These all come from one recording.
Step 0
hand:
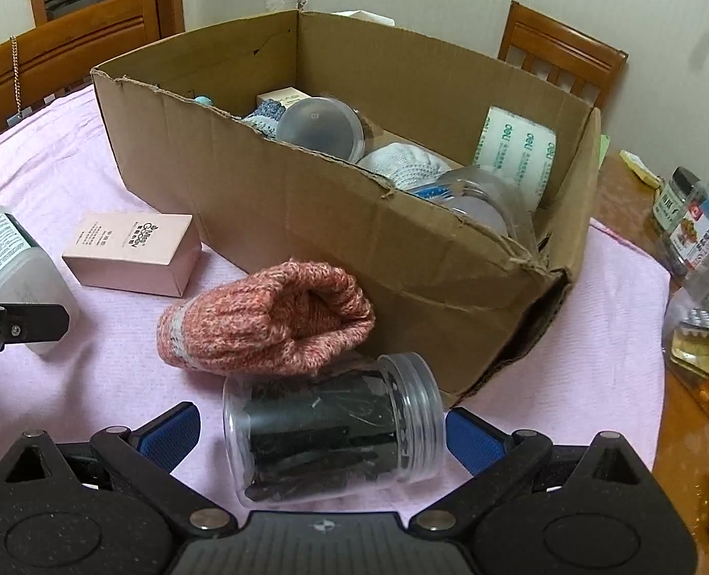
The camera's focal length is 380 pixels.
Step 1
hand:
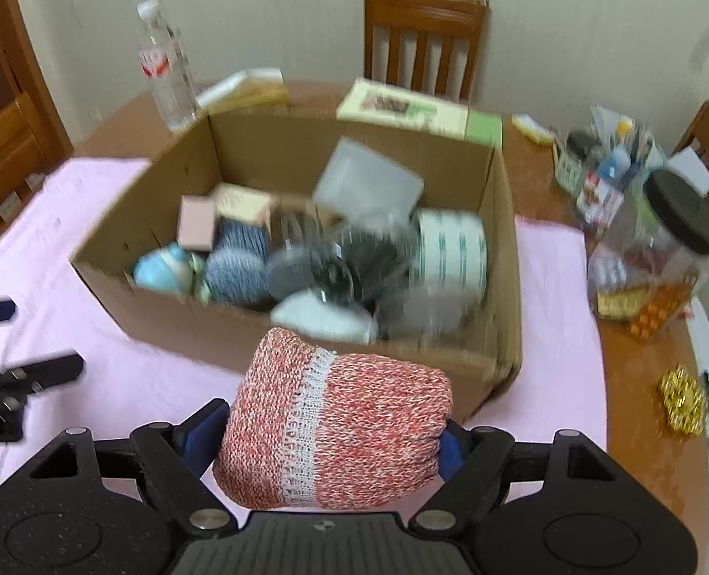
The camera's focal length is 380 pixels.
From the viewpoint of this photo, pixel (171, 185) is 13 in away.
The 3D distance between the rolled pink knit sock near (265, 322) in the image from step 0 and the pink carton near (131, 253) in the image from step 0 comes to 5 in.
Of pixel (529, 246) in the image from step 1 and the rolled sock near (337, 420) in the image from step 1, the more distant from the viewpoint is pixel (529, 246) in the image from step 1.
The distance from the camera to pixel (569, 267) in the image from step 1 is 15 in.
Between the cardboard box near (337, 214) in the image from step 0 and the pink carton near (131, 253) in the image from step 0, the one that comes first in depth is the cardboard box.
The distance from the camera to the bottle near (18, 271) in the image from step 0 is 5 in.
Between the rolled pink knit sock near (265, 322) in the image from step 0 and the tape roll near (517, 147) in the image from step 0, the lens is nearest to the rolled pink knit sock.
